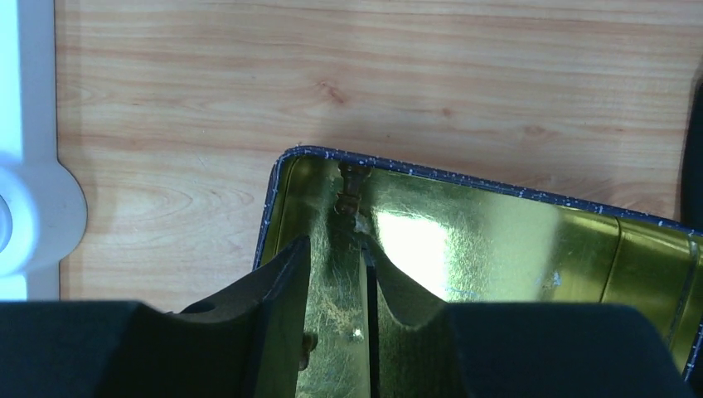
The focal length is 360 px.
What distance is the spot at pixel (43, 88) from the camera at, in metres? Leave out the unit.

0.168

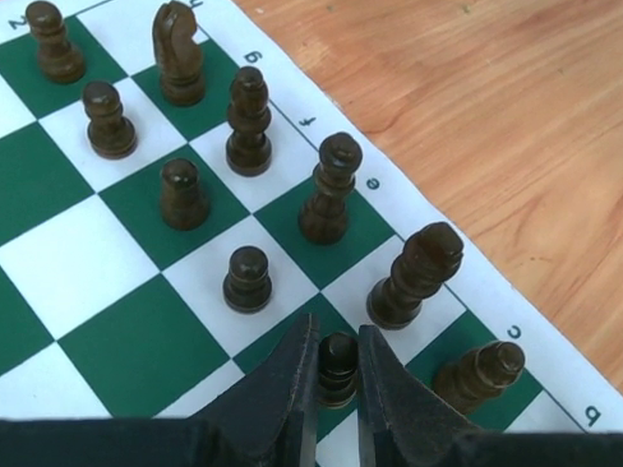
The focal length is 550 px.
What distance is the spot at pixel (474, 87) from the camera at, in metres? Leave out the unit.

0.241

